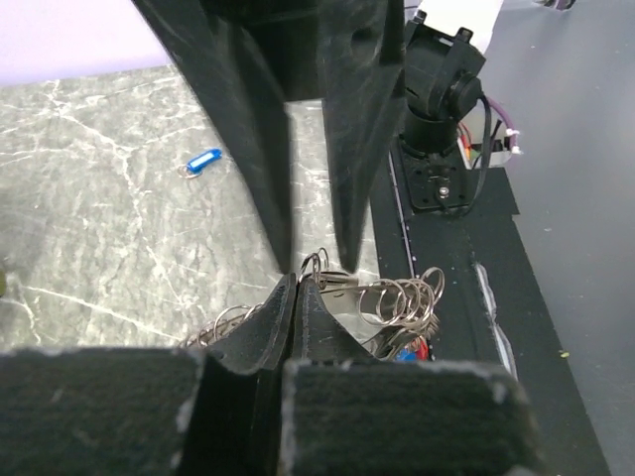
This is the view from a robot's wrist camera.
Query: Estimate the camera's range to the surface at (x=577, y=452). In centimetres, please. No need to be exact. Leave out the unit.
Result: 31
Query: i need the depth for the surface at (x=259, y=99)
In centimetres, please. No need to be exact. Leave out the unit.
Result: 12
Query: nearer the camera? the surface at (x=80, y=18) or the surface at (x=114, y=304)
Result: surface at (x=114, y=304)
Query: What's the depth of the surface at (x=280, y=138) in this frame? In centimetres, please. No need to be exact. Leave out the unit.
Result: 14
